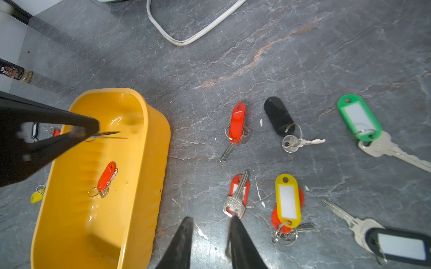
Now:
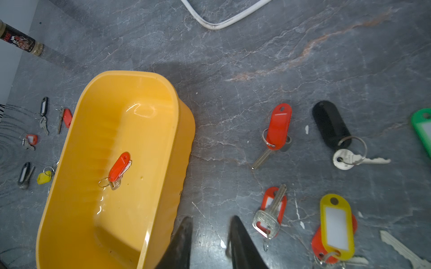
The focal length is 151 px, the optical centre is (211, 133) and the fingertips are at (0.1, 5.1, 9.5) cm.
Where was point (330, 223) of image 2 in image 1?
[283, 199]
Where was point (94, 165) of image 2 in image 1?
[82, 176]
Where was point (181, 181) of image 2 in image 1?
[161, 181]
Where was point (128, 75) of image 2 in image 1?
[106, 92]
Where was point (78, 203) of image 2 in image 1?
[69, 214]
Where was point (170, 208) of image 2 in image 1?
[149, 205]
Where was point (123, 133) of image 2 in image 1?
[108, 145]
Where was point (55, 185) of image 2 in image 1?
[46, 198]
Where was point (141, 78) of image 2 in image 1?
[116, 93]
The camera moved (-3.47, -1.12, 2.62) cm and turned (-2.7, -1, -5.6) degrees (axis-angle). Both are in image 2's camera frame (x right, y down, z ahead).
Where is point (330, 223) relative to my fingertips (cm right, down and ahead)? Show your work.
Same point in image 1: (283, 199)
Lens distortion: small
Corrected for the turn = (283, 199) rotated by (2.7, 1, 5.6) degrees = (278, 198)
Disparity in x = 278 - 330 = -52 px
Pixels from centre = 278 - 211 = 67 px
Depth = (focal length * move right - pixels from centre * move ahead) / disparity = (151 * (-3.47) - 67 * 2.62) / (-52) = (-523.97 - 175.54) / (-52) = -699.51 / (-52) = 13.5 cm
Right of the camera: about 10.8 cm
Down from the camera: about 7.5 cm
From the fingertips = (right, down, depth) - fingertips = (10.8, 7.5, 13.5) - (0.1, 5.1, 9.5) = (10.7, 2.4, 4.0) cm
Between the fingers? no
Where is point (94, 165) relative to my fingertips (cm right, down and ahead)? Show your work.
Same point in image 1: (82, 176)
Lens distortion: small
Corrected for the turn = (82, 176) rotated by (2.7, 1, 5.6) degrees = (85, 156)
Disparity in x = 85 - 94 = -9 px, too small to triangulate
Depth by eye: about 23.0 cm
Right of the camera: about -17.9 cm
Down from the camera: about 4.5 cm
From the fingertips = (right, down, depth) - fingertips = (-17.9, 4.5, 23.0) - (0.1, 5.1, 9.5) = (-18.0, -0.6, 13.5) cm
Between the fingers? no
